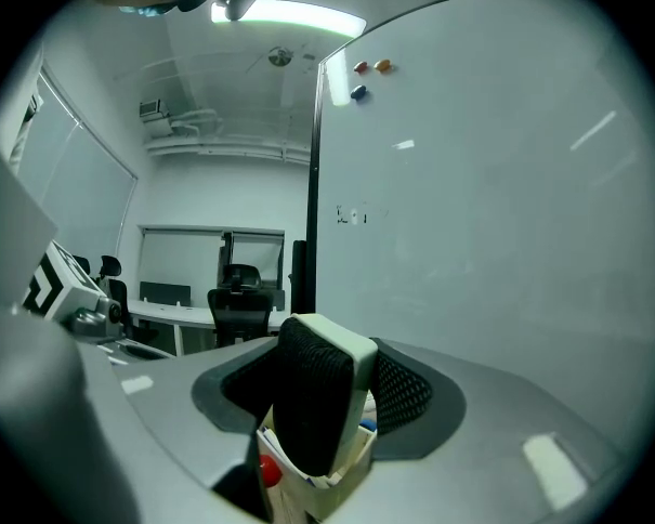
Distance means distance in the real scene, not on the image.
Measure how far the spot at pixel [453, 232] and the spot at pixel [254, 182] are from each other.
2.400 meters
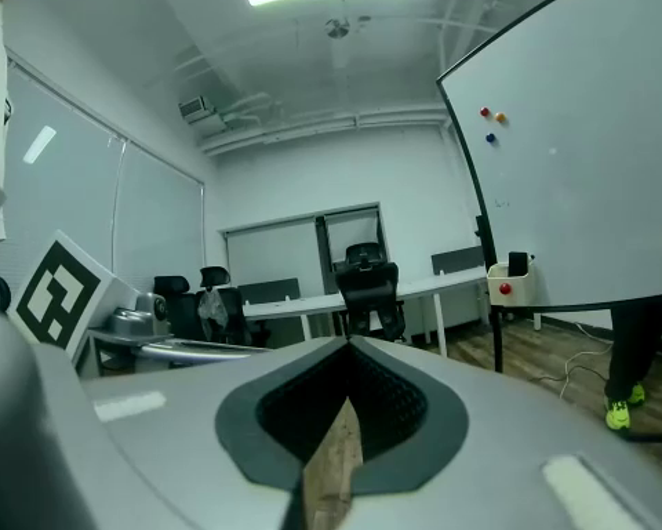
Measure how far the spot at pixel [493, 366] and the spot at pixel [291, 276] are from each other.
2.318 meters
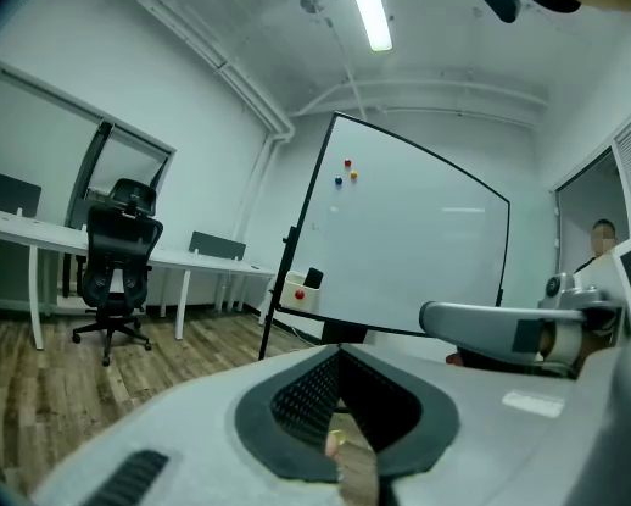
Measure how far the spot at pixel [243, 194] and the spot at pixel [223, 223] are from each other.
0.504 meters
